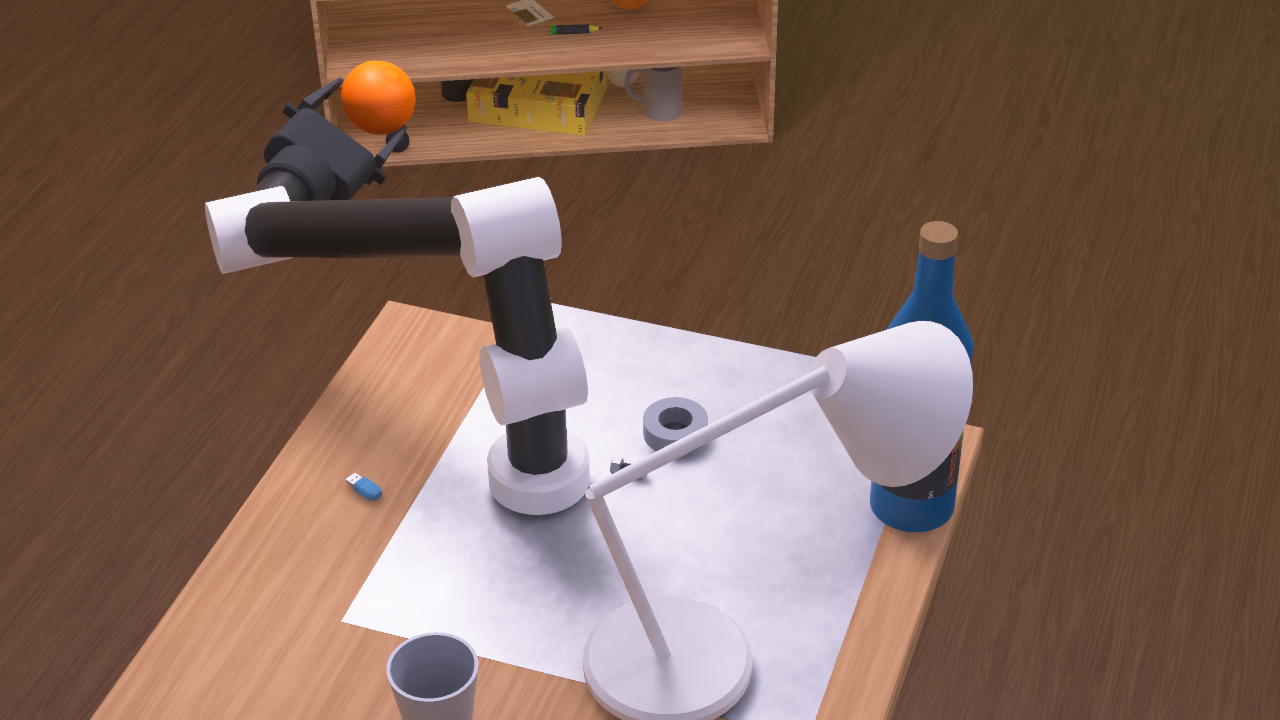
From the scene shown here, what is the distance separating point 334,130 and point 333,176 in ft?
0.219

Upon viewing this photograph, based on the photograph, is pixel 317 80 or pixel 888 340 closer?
pixel 888 340

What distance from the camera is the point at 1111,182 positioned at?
365.6cm

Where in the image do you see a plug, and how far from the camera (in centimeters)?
(364, 487), 188.0 centimeters

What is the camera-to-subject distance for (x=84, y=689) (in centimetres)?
278.0

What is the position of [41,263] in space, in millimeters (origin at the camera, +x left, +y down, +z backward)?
(1009, -163, -3509)

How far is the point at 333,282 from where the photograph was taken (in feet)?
11.351

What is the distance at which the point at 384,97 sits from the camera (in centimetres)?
219.4

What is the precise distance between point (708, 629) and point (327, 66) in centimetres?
213.5

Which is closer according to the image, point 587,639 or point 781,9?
point 587,639

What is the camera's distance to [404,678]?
65.13 inches

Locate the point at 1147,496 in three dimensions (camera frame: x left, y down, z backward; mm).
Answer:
(-742, 199, -3043)

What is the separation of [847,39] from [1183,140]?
68.1cm

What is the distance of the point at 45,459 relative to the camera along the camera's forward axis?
3.132m

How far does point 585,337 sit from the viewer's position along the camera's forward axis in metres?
2.057

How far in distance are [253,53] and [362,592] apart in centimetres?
241.8

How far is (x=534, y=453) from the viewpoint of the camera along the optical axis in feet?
6.027

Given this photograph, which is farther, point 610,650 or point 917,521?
point 917,521
